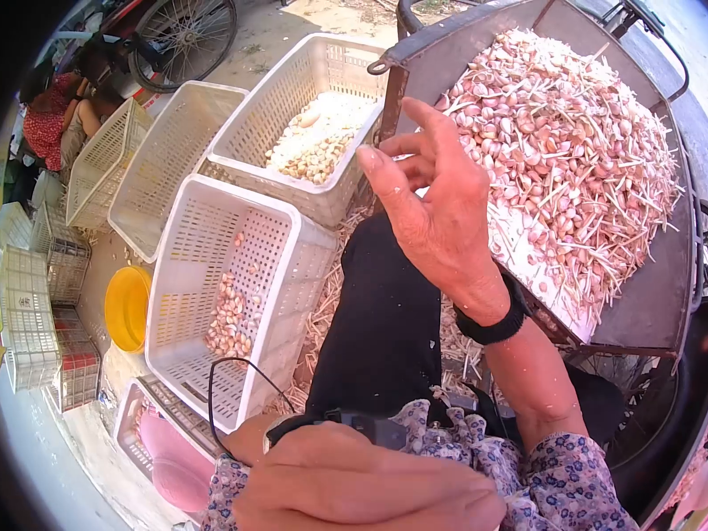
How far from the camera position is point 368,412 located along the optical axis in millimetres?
372

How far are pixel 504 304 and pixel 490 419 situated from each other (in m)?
0.319

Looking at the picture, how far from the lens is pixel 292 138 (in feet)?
2.580

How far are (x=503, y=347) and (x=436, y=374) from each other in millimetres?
210

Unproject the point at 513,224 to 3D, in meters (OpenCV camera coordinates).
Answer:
(0.294, -0.080, 0.440)

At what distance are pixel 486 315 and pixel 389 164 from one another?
4.60 inches

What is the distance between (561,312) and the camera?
16.50 inches

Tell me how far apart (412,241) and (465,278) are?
0.040 meters

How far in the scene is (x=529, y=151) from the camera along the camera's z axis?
1.251ft

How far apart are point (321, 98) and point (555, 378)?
1065 millimetres

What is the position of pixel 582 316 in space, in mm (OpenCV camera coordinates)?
(475, 104, 413)

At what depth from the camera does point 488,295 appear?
162 mm

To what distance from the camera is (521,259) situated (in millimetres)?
432

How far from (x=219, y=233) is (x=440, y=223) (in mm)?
760

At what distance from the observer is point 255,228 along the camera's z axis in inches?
32.23

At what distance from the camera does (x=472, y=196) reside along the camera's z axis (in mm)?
138

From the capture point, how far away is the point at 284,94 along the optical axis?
0.701 meters

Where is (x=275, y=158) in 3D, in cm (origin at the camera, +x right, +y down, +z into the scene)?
(-25.8, -34.0, 79.9)
